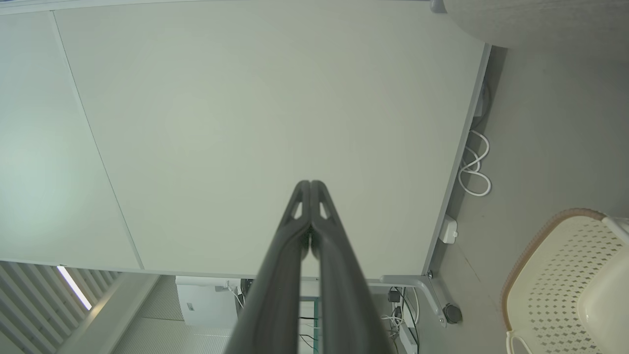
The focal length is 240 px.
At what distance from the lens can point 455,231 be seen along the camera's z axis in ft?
2.88

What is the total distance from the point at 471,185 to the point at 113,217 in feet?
4.25

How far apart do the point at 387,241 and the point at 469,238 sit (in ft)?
0.89

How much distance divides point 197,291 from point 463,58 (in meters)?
1.46

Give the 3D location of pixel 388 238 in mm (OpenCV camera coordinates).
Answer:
(286, 241, 905)

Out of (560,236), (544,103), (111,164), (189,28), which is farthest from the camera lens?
(111,164)

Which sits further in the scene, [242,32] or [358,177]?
[358,177]

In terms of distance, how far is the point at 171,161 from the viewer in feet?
2.54

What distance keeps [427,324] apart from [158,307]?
10.050 feet

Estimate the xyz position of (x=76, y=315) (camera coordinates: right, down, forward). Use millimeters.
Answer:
(-2496, 1493, 2388)

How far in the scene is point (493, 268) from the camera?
2.244ft

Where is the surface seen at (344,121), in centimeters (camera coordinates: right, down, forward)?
(9.3, -15.6, 70.7)

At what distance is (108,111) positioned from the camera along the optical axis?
702mm

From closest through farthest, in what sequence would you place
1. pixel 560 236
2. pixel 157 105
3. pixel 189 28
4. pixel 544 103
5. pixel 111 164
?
pixel 560 236 → pixel 544 103 → pixel 189 28 → pixel 157 105 → pixel 111 164

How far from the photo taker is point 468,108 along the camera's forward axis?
2.234ft

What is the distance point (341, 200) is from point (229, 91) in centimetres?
48.9

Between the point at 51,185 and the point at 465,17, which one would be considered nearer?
the point at 465,17

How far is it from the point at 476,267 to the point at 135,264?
4.296 ft

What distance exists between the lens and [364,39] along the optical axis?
2.001ft

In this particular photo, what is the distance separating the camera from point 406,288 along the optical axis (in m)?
1.34

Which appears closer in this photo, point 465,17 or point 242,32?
point 465,17

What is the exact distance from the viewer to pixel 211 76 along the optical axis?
657mm

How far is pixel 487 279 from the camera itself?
0.71 meters
